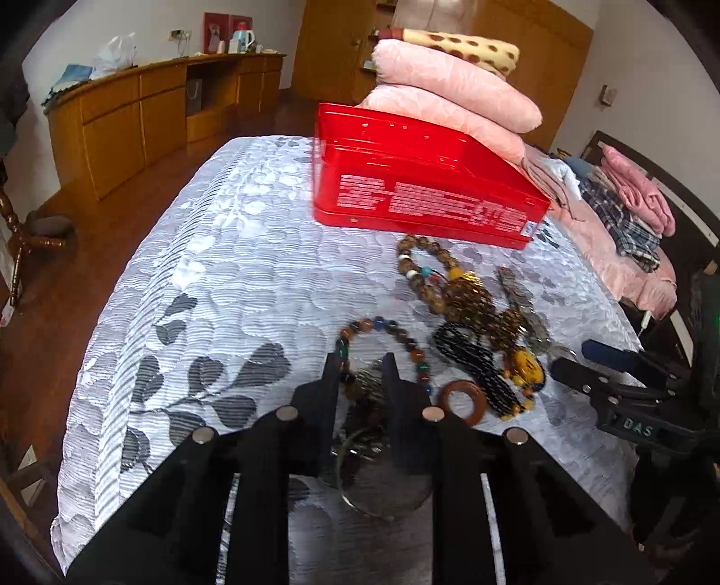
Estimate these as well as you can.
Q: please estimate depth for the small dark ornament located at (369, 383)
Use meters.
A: 0.132
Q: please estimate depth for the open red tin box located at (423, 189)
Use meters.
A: 0.208
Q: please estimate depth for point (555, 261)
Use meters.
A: 0.289
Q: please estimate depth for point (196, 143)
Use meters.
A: 1.370
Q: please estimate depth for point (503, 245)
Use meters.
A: 0.269
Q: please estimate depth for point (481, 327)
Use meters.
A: 0.176
